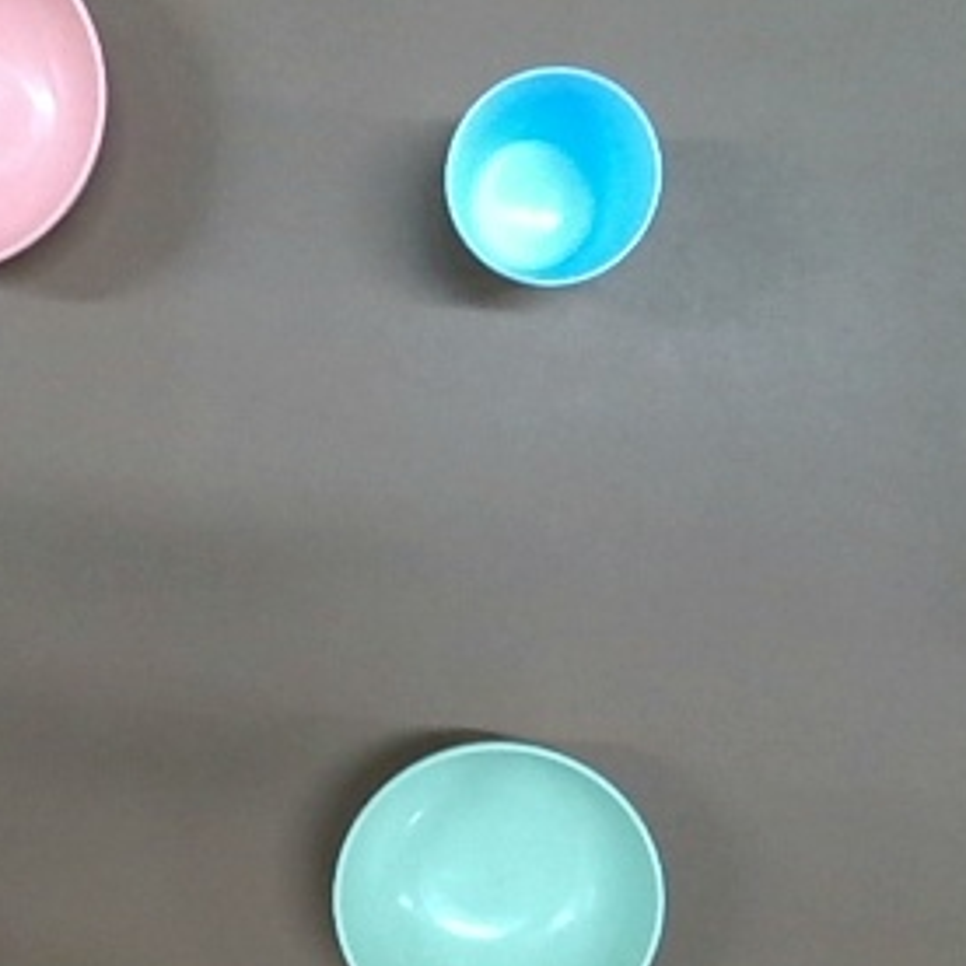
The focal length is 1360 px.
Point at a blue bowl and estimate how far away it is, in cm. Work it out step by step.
Pixel: (558, 155)
Endpoints: (553, 68), (553, 285)
Size in the image = 285 - 68 = 217 px
Actual size ≈ 8.2 cm
Distance from the camera = focal length × actual size / size in the image = 1360 × 8.2 / 217 = 51.4 cm
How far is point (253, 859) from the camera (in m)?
0.611
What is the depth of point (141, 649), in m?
0.599
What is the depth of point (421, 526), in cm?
58.2
